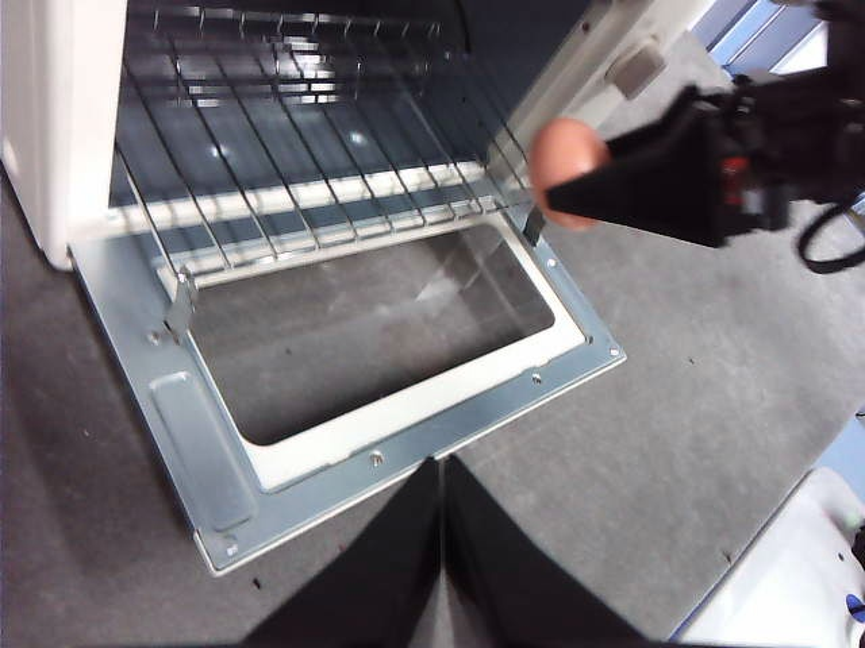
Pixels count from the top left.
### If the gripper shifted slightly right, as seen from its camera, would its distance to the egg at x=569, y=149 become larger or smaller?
Smaller

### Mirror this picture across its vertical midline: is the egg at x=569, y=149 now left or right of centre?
Left

